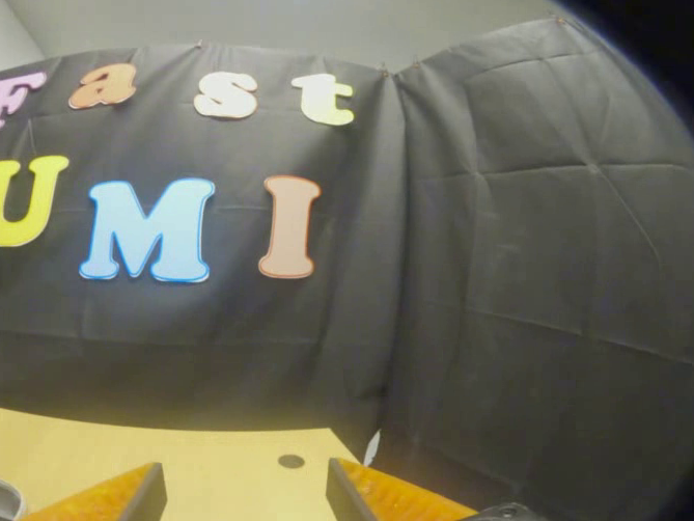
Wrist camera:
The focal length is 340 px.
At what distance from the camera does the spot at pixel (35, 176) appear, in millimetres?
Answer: 590mm
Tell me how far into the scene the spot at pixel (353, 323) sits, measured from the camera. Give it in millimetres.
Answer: 903mm
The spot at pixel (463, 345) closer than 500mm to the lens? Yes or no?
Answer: no
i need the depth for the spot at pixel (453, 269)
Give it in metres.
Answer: 0.841m
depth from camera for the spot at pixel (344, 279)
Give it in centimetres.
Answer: 91.5cm
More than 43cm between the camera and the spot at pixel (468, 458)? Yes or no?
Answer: yes
